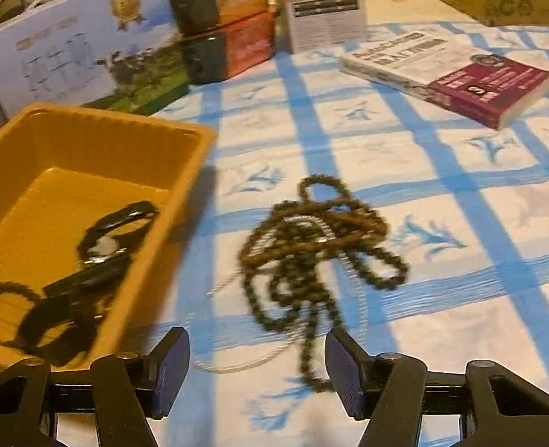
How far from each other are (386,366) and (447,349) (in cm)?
16.5

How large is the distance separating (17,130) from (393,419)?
0.410 m

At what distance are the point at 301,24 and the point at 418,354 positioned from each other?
56.1cm

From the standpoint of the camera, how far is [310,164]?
0.399 metres

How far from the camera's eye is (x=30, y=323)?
24.9 cm

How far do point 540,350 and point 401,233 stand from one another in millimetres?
138

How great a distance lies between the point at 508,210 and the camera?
0.312 metres

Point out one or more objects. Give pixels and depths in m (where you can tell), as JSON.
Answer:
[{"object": "dark bead bracelet", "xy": [4, 303]}, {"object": "book", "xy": [456, 77], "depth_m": 0.472}, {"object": "tray", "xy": [123, 128], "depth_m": 0.376}]

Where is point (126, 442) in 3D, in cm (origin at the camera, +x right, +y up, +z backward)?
(-2.4, -3.6, -5.9)

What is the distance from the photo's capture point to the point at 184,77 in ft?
1.908

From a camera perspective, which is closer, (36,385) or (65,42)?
(36,385)

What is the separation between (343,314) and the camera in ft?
0.866

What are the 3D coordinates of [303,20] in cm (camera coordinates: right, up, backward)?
(4.9, 32.5, -62.2)

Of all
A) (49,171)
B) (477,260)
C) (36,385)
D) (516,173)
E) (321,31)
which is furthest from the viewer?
(321,31)

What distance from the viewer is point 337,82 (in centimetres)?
54.5

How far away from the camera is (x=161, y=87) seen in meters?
0.556

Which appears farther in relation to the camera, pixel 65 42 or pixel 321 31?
pixel 321 31

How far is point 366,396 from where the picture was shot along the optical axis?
0.087 meters
